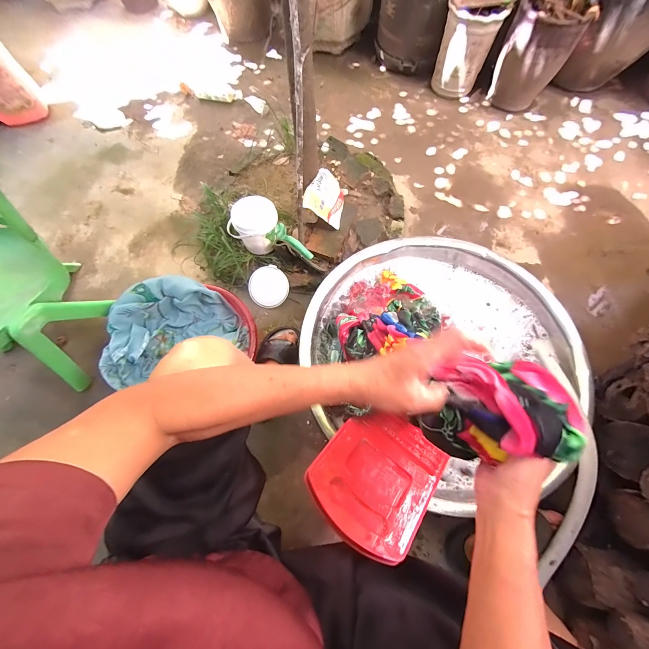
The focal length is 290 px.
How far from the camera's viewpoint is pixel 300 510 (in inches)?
26.96

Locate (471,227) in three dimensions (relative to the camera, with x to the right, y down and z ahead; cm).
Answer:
(51.7, -33.9, 100.8)

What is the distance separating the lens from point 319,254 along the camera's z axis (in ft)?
3.021

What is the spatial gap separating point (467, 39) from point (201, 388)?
1.479 meters

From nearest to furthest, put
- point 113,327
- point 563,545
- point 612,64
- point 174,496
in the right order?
point 174,496, point 563,545, point 113,327, point 612,64

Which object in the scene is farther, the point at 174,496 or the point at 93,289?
the point at 93,289

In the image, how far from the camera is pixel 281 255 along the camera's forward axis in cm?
88.4

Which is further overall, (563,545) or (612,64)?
(612,64)

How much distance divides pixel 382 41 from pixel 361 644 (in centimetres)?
187.0

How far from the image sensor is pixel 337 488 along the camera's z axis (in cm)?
49.9

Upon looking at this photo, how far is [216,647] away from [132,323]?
683mm

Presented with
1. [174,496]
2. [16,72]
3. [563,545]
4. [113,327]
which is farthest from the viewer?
[16,72]

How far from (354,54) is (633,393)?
1.661m

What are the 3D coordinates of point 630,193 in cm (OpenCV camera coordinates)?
(109.2, -46.7, 102.6)

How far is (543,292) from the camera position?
2.314 ft

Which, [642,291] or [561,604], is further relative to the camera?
[642,291]

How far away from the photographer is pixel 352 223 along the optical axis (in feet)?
3.158

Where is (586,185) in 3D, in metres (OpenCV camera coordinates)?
(0.955, -0.506, 1.047)

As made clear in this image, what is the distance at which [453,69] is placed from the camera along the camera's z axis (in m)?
1.146

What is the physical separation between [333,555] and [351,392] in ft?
1.195

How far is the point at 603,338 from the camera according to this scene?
0.860 m

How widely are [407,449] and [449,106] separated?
139.7 cm

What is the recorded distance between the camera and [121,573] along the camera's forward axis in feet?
0.619
